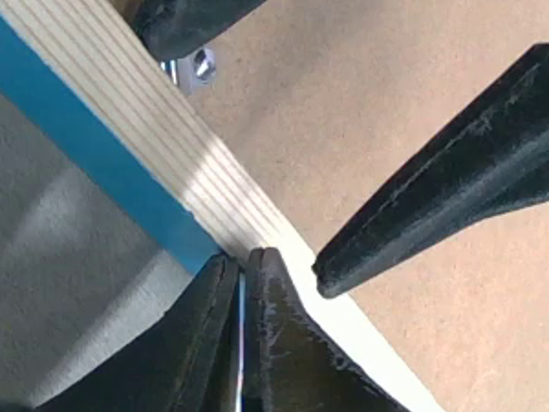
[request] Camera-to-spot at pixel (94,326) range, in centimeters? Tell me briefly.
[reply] Roughly 14.9 cm from the viewpoint.
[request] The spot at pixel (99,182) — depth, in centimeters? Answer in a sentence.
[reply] I'd say 14.2 cm.
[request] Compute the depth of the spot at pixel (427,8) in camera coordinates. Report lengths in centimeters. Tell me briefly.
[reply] Somewhere near 21.2 cm.
